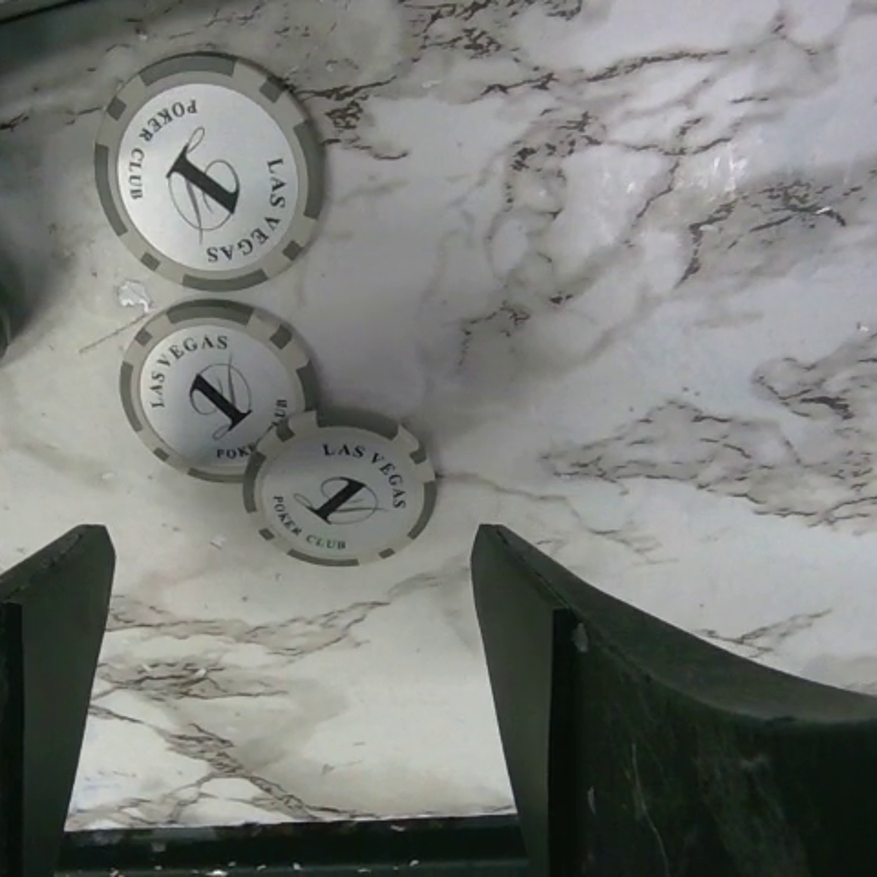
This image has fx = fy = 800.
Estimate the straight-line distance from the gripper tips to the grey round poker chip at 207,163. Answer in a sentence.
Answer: Right now, the grey round poker chip at 207,163 is 7.0 centimetres from the gripper tips.
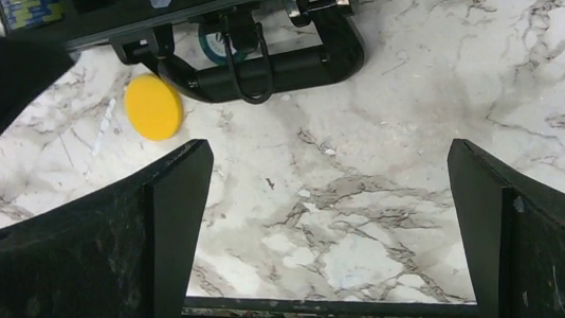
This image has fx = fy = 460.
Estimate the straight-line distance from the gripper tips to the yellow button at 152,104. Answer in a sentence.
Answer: Right now, the yellow button at 152,104 is 23.3 centimetres from the gripper tips.
